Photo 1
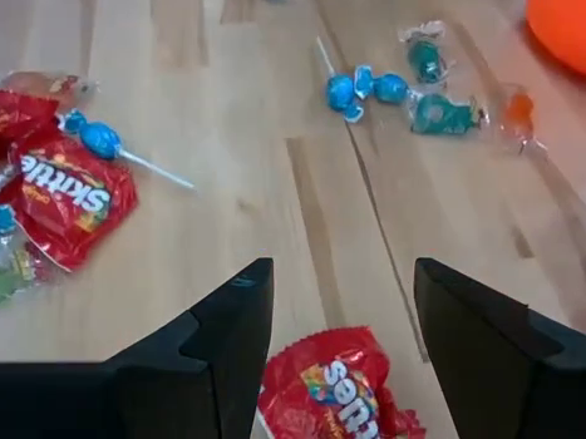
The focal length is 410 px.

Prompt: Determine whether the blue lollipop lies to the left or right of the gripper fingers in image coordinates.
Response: left

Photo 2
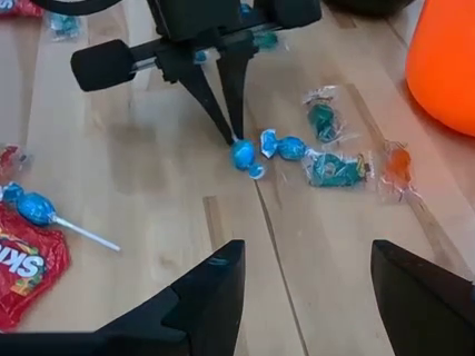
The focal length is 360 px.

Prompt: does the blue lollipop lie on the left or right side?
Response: left

